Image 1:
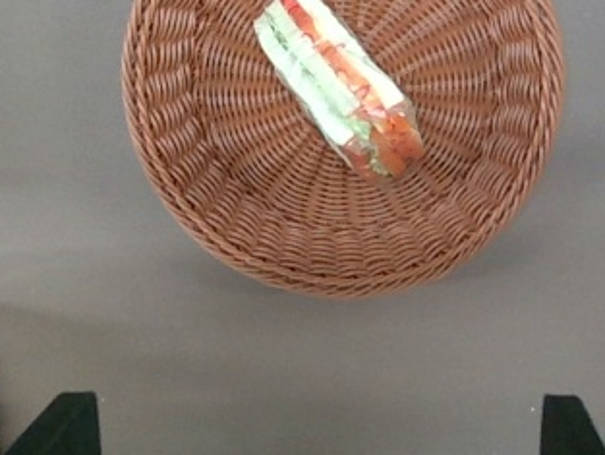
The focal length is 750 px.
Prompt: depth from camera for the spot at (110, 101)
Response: About 56.8 cm.

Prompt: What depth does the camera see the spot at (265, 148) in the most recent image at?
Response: About 55.1 cm.

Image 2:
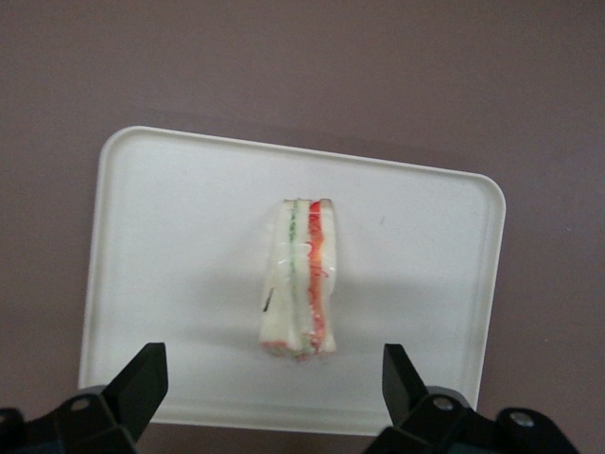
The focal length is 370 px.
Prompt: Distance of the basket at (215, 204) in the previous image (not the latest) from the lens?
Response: About 54.4 cm.

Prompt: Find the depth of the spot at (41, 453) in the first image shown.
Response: About 13.1 cm.

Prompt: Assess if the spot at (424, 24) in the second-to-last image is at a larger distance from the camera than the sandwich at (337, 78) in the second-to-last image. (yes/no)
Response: Yes.

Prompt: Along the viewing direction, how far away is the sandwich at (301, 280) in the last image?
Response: About 30.0 cm.

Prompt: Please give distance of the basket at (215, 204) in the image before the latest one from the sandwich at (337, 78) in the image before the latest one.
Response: About 15.1 cm.

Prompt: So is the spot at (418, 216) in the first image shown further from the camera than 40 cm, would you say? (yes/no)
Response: Yes.

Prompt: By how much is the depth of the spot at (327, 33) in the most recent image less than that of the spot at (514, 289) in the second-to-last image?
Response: 23.6 cm.

